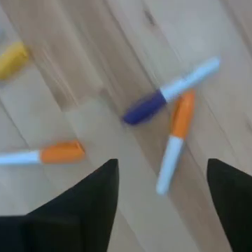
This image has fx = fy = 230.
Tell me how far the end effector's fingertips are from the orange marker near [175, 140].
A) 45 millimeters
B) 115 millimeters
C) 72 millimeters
C

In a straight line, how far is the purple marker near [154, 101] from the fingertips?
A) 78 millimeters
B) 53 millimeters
A

